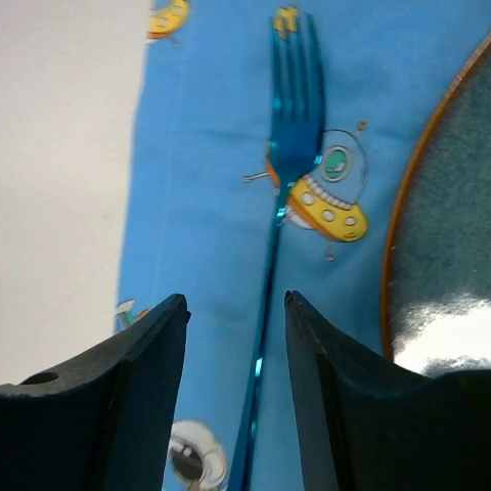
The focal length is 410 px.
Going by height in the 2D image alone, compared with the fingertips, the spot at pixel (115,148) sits higher.
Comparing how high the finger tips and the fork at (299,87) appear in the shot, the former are lower.
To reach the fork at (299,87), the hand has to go right.
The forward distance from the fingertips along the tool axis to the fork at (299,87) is 7 centimetres.
